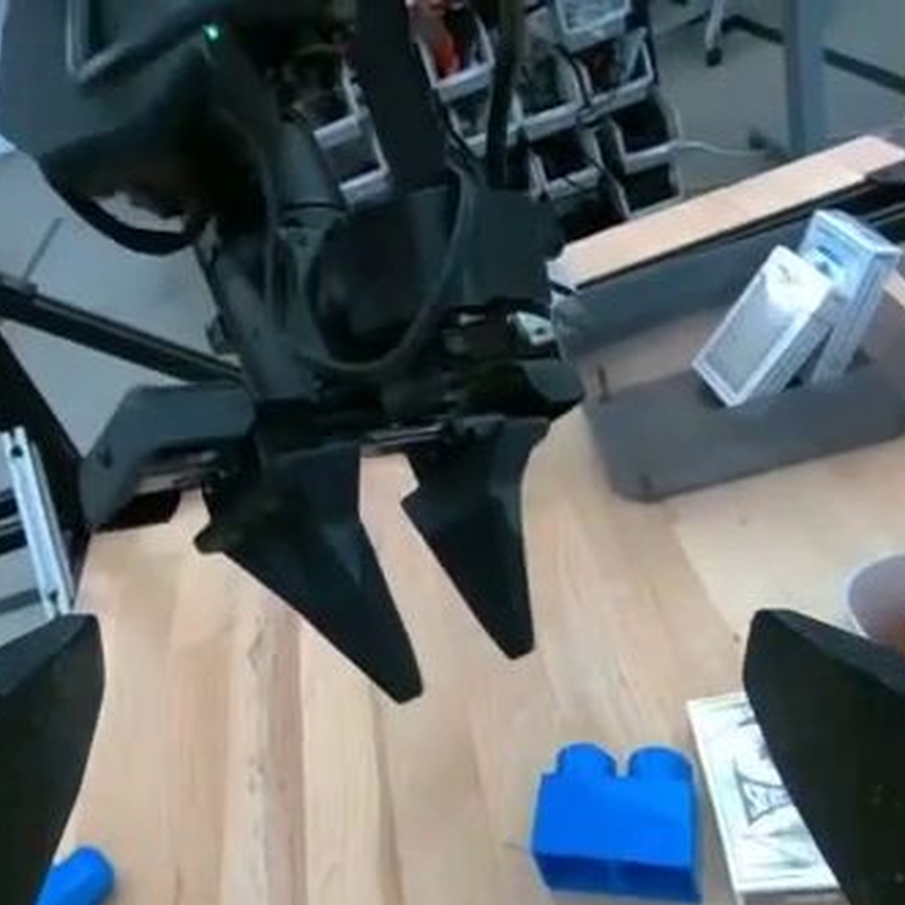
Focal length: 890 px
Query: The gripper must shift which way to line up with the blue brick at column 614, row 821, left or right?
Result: right
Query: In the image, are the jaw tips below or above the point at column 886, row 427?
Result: below
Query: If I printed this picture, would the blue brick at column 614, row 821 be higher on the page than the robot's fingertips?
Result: no
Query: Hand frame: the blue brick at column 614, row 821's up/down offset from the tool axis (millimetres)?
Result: down 198
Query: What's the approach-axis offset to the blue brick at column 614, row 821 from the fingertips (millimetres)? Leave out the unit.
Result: 198
